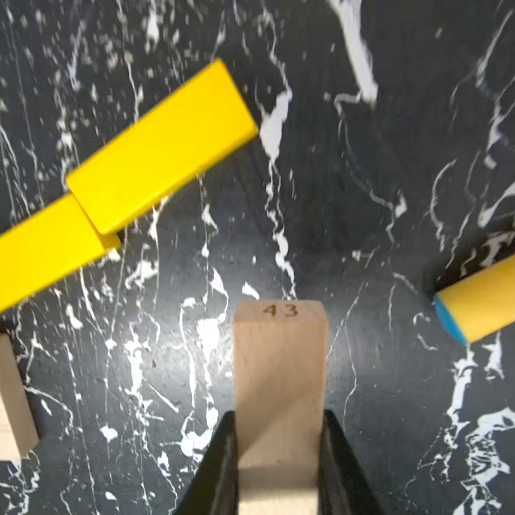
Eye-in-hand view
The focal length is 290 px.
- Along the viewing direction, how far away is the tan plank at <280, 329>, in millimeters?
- 72 mm.
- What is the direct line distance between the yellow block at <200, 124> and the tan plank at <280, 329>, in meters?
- 0.099 m.
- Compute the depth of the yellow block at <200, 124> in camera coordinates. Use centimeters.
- 12.8 cm.
